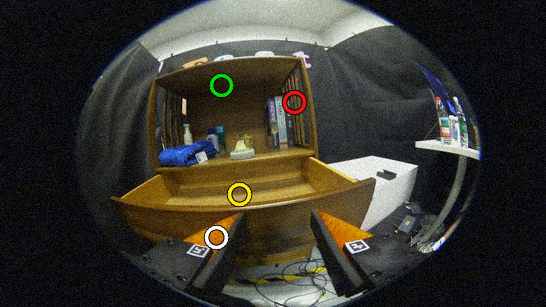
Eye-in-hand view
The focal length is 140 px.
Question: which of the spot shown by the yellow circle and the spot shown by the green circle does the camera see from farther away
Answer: the spot shown by the green circle

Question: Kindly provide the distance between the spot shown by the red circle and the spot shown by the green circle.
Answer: approx 37 centimeters

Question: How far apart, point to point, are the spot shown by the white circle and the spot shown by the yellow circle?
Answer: roughly 35 centimeters

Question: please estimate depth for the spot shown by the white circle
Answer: The camera is 9 centimeters from the spot shown by the white circle.

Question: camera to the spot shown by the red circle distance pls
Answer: It's 54 centimeters away.

